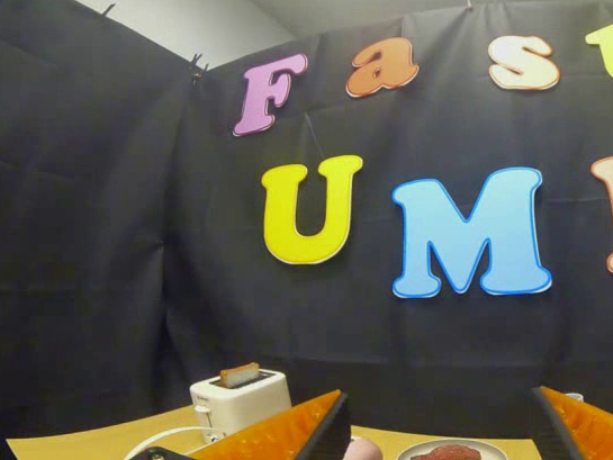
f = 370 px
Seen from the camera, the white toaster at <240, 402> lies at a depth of 615 millimeters.
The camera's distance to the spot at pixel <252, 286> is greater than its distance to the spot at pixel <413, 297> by 243 millimeters.
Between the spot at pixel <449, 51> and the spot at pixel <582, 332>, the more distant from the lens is the spot at pixel <449, 51>.
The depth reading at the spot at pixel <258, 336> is 981 millimeters.
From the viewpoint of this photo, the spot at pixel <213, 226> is 1144 millimeters away.
